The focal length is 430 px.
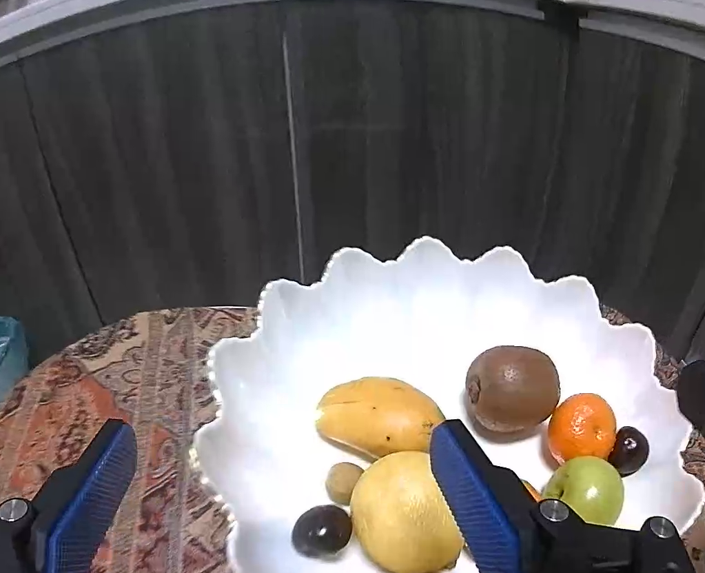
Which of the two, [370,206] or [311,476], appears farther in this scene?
[370,206]

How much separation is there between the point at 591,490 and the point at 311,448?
0.161 meters

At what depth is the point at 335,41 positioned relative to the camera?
51.6 centimetres

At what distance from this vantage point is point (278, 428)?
23.1cm

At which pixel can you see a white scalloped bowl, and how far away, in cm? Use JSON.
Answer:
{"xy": [426, 283], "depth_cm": 31.3}

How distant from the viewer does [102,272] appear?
0.659 metres

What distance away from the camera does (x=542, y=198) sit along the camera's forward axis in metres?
0.707

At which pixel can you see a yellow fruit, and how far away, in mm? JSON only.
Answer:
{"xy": [403, 514], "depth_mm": 160}

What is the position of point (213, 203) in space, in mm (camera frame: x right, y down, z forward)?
(-212, -132, 627)

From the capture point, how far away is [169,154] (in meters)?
0.568

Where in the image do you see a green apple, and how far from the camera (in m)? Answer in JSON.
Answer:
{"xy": [587, 491], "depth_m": 0.173}

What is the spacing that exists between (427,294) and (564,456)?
6.01 inches

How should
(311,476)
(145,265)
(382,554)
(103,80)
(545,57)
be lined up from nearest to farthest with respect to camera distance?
(382,554)
(311,476)
(103,80)
(545,57)
(145,265)

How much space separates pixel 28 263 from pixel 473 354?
758 mm

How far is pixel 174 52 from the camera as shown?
483 mm

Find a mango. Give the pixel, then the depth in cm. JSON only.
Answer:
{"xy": [377, 416], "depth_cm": 22.4}

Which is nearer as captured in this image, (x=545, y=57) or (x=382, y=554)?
(x=382, y=554)

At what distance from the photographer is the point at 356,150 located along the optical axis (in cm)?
61.6

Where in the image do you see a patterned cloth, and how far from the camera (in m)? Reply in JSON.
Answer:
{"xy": [149, 393], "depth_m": 0.272}

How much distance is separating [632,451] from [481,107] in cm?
54.5

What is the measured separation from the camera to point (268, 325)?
0.256 m

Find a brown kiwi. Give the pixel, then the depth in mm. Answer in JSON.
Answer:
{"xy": [512, 390], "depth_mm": 224}

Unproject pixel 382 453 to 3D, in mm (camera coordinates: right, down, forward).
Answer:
(18, 89, 217)
